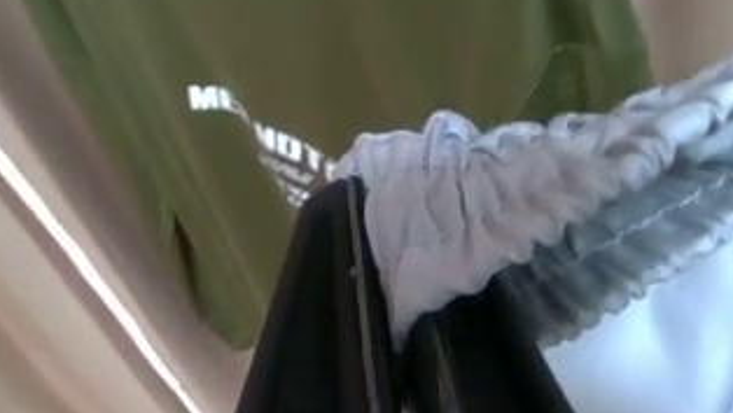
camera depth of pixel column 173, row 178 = 21.1 inches
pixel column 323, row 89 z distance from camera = 14.8 inches
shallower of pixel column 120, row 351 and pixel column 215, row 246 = pixel column 215, row 246
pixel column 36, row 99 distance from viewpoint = 24.1 inches
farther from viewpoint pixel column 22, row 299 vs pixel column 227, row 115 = pixel column 22, row 299
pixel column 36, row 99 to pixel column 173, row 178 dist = 6.7 inches
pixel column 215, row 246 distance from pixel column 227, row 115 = 6.4 inches
